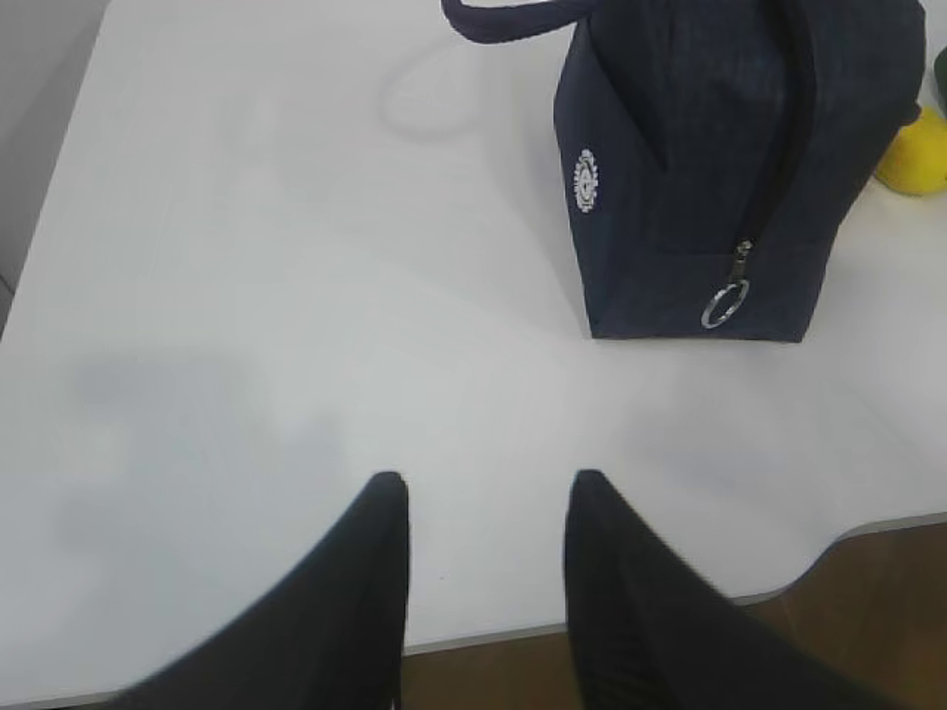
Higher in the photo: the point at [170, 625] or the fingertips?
The fingertips.
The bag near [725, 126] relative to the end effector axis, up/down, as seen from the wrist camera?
0.042 metres up.
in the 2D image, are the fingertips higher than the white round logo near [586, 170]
No.
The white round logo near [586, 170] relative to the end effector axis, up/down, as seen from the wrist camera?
0.007 metres up.
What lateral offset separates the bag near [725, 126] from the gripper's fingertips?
0.113 metres right.
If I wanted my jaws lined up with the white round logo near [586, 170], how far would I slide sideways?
0.065 metres right.
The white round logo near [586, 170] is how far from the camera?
Approximately 0.449 metres.
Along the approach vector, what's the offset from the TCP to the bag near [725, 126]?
Approximately 0.254 metres.
